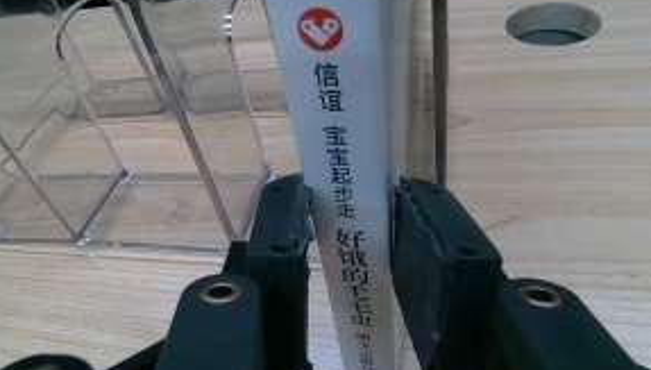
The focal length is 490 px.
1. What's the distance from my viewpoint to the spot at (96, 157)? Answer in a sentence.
Its depth is about 227mm.
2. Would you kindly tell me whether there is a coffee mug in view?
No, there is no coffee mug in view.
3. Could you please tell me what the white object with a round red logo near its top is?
It is a book, seen from its spine.
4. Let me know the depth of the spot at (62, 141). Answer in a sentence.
That's 207mm.
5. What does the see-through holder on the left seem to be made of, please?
Clear plastic or acrylic
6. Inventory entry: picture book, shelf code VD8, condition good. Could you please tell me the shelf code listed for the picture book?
The shelf code listed for the picture book is VD8.
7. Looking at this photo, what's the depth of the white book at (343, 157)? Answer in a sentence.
It's about 89mm away.
